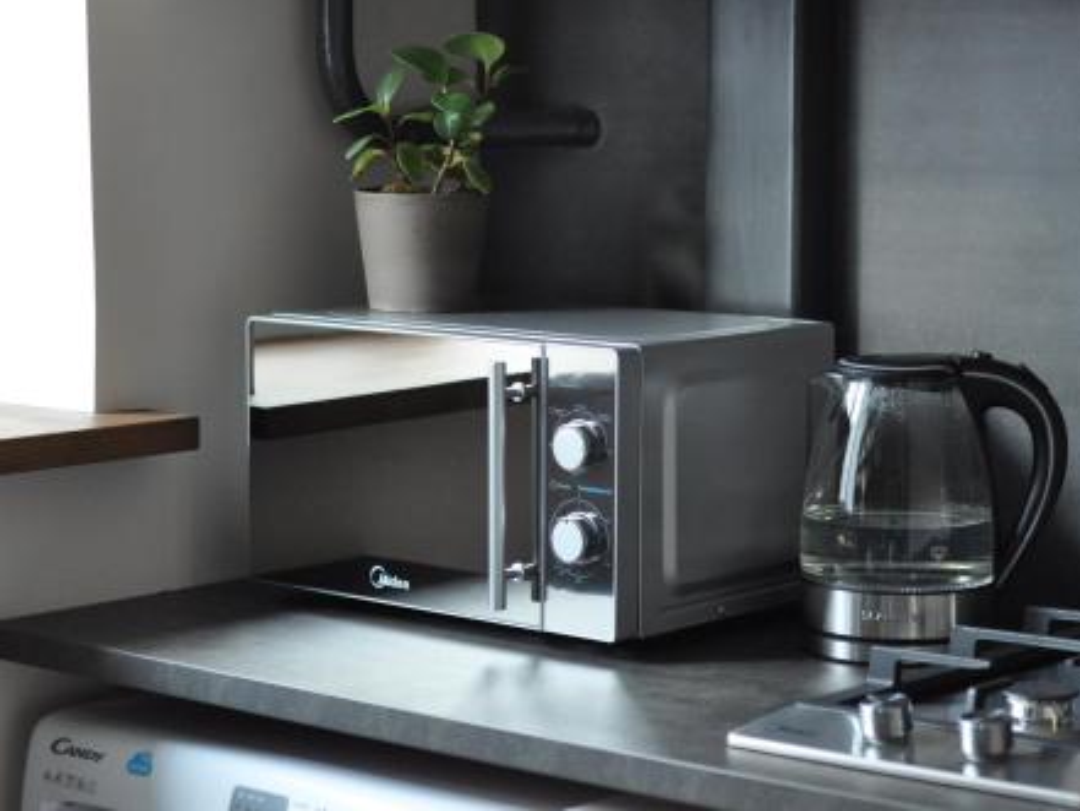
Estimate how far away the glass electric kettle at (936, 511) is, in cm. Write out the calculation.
Endpoints: (863, 354), (863, 663)
Physical size: about 25.9 cm
Size in the image = 663 - 354 = 309 px
Focal length: about 3370 px
Distance = focal length * physical size / size in the image = 3370 * 25.9 / 309 = 282.5 cm
